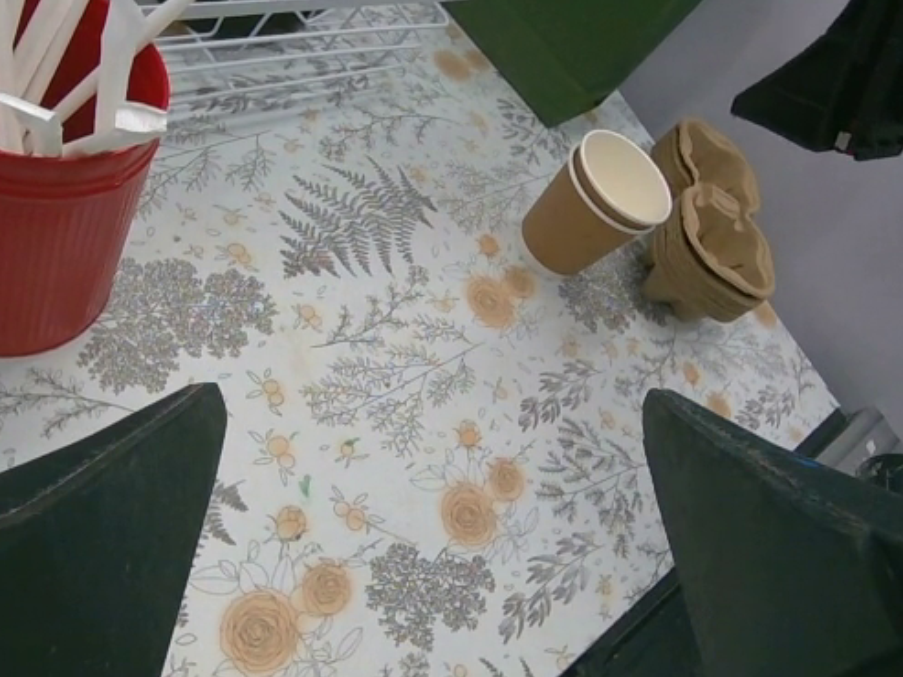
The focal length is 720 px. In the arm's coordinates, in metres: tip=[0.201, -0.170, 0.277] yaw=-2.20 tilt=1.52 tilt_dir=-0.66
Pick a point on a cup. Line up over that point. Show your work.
Cup: at (609, 196)
Spot straight below the gripper: (148, 640)
Gap right in the image ~ 0.224 m
Gap up in the image ~ 0.303 m
Image right, in the arm's axes = (cos(yaw), sin(yaw)) = (cos(-2.20), sin(-2.20)) = (-0.589, -0.808)
Image up, in the arm's axes = (-sin(yaw), cos(yaw)) = (0.808, -0.589)
Move = gap right * image right + gap up * image up = 0.224 * (-0.589, -0.808) + 0.303 * (0.808, -0.589) = (0.113, -0.359) m
Goal = tip + move = (0.201, -0.170) + (0.113, -0.359) = (0.314, -0.529) m
Distance to move = sqrt(0.113**2 + (-0.359)**2) = 0.376 m
Already lined up (within 0.02 m)? 0.376 >= 0.02, so no
